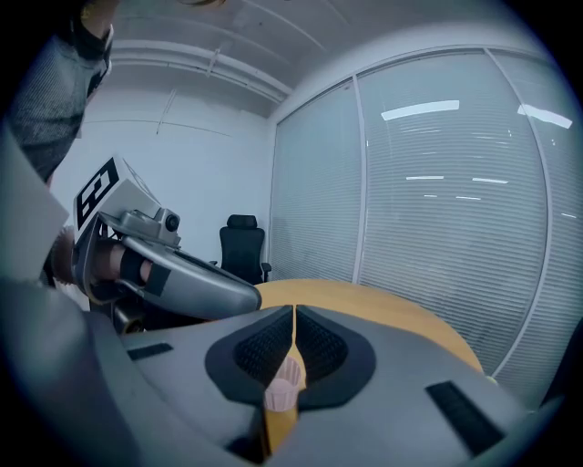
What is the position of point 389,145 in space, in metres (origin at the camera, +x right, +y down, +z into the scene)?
(0.578, -0.542, 0.640)

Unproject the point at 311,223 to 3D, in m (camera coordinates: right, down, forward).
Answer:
(0.156, -0.098, 1.120)

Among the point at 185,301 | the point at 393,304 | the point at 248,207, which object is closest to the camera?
the point at 185,301

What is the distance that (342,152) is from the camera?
87.8 cm

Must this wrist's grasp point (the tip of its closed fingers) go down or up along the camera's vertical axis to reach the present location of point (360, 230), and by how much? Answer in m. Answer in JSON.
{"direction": "up", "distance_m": 0.088}

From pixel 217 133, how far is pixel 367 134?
5.087 feet

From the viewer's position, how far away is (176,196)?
3.664 feet

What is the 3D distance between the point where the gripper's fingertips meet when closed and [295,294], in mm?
593

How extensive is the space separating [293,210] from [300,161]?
461 millimetres

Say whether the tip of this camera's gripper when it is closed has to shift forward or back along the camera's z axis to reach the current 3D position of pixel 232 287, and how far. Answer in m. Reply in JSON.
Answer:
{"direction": "back", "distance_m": 0.019}

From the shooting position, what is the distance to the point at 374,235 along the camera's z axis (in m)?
0.760

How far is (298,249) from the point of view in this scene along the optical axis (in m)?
1.243

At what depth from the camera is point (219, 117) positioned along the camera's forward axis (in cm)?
122.5

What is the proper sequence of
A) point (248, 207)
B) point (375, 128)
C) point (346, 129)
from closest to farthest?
point (375, 128)
point (346, 129)
point (248, 207)

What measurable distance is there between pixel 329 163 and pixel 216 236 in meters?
1.349

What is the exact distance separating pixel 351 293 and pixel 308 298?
0.798 ft

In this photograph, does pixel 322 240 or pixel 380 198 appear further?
pixel 322 240

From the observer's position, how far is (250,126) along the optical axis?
1.488 meters

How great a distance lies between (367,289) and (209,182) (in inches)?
67.24

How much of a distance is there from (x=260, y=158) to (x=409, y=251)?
182.8 cm

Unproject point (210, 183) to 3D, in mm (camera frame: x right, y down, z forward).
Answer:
(-892, -567, 1322)

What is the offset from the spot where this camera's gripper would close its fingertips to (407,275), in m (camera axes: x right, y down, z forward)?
(0.632, 0.160, 0.504)

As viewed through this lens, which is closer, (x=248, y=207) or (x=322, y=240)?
(x=322, y=240)

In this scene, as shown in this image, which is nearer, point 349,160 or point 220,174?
point 349,160

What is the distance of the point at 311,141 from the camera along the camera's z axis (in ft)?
3.552

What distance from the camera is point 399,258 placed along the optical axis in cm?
65.0

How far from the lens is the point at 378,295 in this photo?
0.629m
